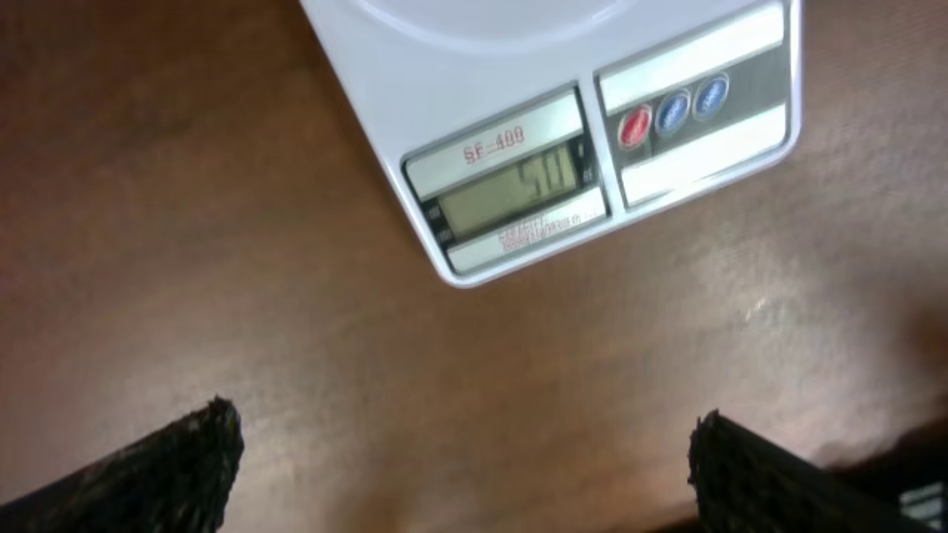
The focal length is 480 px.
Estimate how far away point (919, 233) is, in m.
0.23
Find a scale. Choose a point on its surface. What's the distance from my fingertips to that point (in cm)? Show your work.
Where the fingertips would meet: pixel (470, 438), depth ≈ 9.5 cm
Scale: pixel (560, 113), depth ≈ 16.9 cm
Forward = object depth - fingertip depth = 16.9 - 9.5 = 7.4 cm
Right of the fingertips ≈ 3.1 cm
Down from the fingertips ≈ -8.8 cm
Total distance = sqrt(forward^2 + right^2 + down^2) = sqrt(7.4^2 + 3.1^2 + (-8.8)^2) = 11.9 cm
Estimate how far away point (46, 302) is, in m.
0.20
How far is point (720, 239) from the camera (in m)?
0.22
